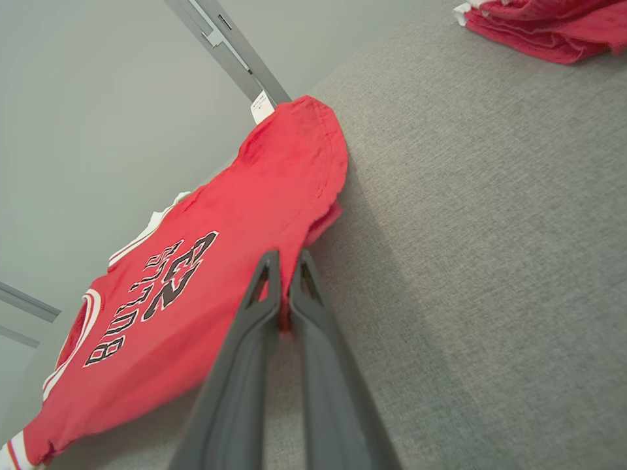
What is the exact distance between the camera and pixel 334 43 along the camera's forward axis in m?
0.705

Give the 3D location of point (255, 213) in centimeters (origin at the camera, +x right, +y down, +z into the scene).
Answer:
(-4.6, -1.7, 25.4)

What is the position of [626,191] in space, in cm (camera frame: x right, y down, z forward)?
(13.6, -1.9, 15.1)

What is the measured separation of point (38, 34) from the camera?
563 mm

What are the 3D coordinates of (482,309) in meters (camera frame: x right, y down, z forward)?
(0.077, 0.034, 0.157)

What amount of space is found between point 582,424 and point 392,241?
11.2 centimetres

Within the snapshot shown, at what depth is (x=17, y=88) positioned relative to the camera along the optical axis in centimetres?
60.6

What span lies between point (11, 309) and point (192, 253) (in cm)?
108.8

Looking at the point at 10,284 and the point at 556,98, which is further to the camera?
the point at 10,284

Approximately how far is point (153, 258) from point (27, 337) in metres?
0.940

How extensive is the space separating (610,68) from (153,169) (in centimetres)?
82.6

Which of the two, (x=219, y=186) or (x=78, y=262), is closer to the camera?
(x=219, y=186)

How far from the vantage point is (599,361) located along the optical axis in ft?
0.423

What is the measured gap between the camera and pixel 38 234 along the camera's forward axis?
32.12 inches

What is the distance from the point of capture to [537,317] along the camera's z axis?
0.145 meters

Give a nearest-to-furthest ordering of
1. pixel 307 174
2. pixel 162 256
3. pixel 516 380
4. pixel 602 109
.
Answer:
pixel 516 380 → pixel 602 109 → pixel 307 174 → pixel 162 256

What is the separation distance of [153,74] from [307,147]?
0.584m

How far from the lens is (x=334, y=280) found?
0.208 meters

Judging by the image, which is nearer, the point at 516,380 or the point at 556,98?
the point at 516,380

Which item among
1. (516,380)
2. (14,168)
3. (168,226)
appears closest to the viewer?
(516,380)

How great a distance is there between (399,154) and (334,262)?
0.302ft

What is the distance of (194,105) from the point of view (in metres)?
0.713

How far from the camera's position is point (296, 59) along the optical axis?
0.708 m
